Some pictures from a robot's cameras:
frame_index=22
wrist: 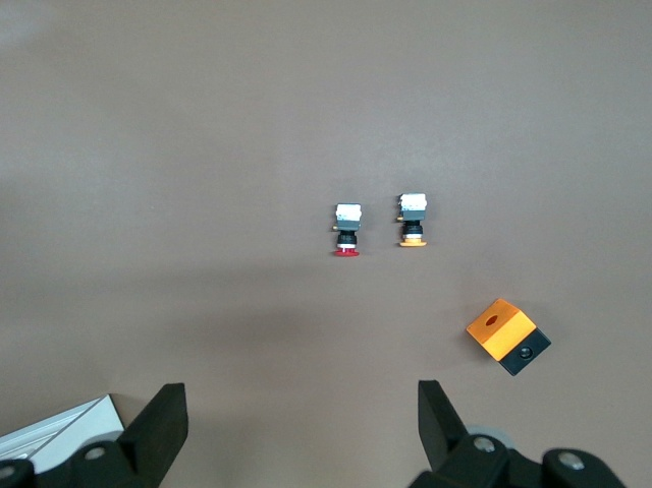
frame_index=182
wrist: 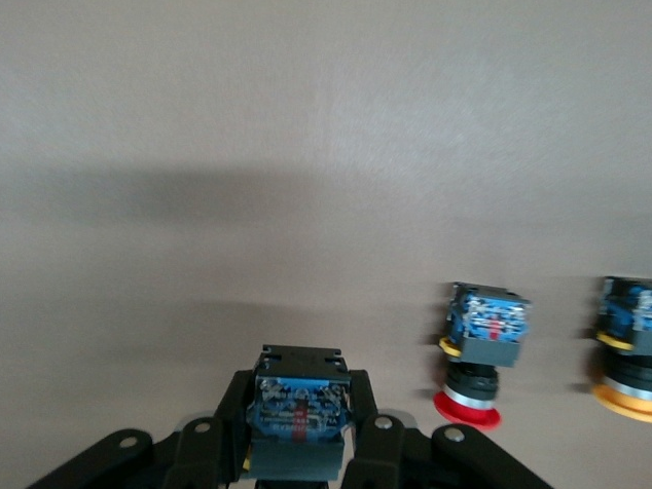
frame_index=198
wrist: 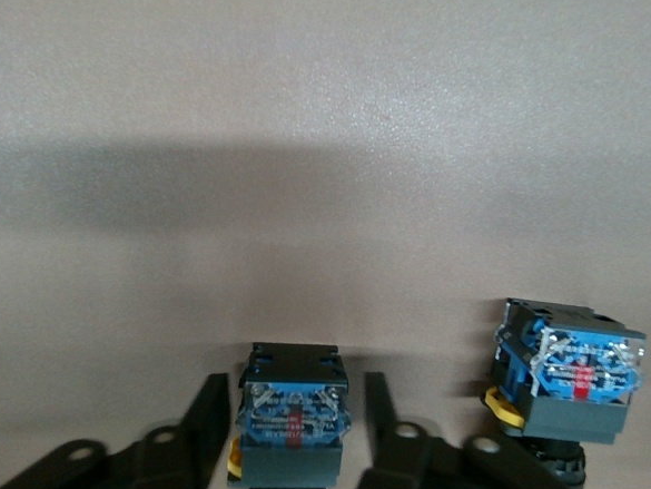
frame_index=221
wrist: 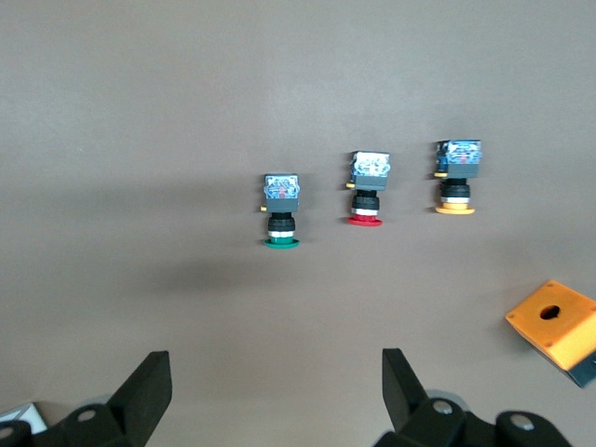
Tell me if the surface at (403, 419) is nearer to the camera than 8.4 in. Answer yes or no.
yes
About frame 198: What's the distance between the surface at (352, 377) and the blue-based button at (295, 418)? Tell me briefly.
approx 1.3 in
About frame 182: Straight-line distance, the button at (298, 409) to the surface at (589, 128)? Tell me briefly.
Approximately 8.3 in.
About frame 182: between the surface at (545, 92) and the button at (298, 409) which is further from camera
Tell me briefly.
The farther one is the surface at (545, 92).
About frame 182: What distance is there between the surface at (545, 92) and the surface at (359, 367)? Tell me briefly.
About 7.4 in.
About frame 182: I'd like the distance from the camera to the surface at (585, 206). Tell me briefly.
About 8.9 in.
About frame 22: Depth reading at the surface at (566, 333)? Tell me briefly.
Estimated at 23.8 in.
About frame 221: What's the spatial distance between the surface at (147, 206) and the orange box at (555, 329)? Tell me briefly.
Around 17.8 in, point to point.
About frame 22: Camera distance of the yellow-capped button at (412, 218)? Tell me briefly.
Depth: 22.3 in.
